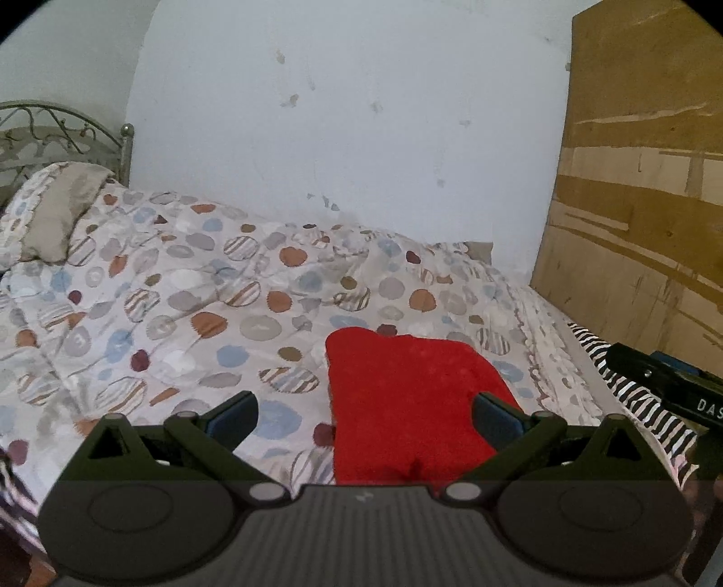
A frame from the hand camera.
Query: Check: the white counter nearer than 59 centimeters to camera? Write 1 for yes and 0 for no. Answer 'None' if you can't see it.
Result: None
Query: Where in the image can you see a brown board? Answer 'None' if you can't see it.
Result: 642,203
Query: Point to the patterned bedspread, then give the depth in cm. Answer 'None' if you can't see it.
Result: 204,325, 50.8 centimeters
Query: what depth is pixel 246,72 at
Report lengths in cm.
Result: 127.0
